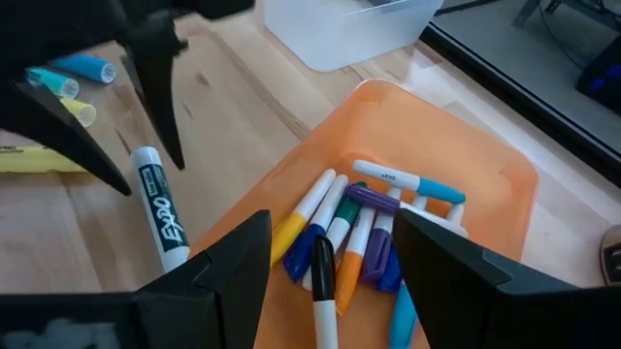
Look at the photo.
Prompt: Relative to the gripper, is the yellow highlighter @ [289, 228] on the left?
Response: Yes

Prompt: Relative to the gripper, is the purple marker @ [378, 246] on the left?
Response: No

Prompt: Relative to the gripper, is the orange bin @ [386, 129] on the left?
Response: No

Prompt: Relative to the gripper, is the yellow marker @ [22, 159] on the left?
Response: Yes

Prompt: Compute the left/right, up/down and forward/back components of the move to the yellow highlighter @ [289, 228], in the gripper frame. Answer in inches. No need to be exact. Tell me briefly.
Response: It's 1 inch left, 2 inches down and 3 inches forward.

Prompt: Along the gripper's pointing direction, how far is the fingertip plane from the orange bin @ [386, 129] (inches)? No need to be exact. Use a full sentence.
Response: The orange bin @ [386, 129] lies ahead of the gripper tips, along the gripper axis, by 6 inches.

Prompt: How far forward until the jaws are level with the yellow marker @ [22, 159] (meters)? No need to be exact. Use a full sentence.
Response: Projected onto the approach axis, the distance from the fingertips to the yellow marker @ [22, 159] comes to 0.10 meters.

